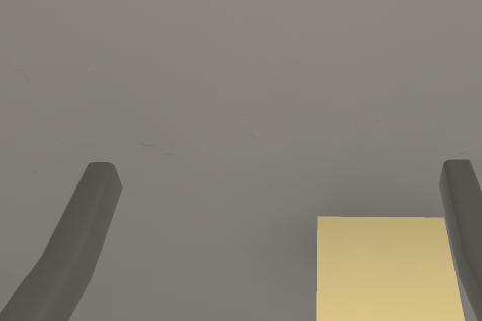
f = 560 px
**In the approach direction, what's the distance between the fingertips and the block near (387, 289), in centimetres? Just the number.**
0.5

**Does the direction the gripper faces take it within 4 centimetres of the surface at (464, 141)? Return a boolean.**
false

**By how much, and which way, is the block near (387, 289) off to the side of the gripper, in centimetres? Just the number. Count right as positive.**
3.1

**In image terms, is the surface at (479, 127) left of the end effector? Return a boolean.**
false

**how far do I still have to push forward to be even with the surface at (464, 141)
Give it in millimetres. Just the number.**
33

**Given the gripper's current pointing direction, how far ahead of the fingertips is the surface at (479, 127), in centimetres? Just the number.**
3.3

